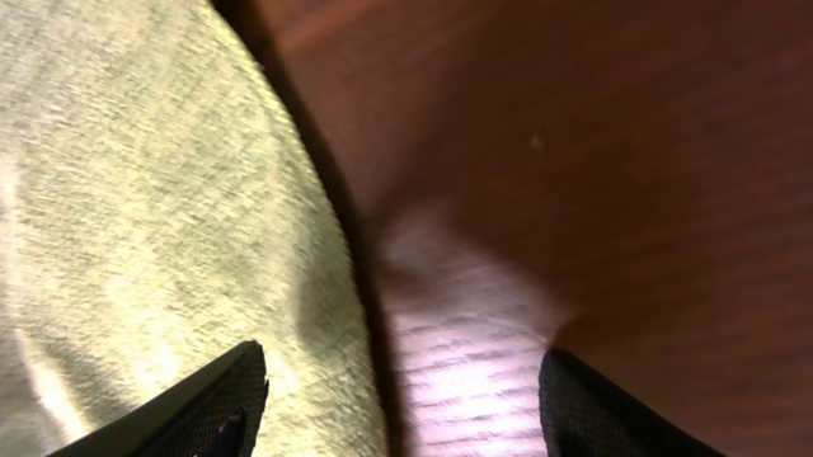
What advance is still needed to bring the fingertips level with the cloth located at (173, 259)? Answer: 1.7 inches.
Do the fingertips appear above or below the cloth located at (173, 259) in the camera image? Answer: Below.
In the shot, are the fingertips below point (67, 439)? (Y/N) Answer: N.
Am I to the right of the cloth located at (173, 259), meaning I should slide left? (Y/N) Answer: Y.
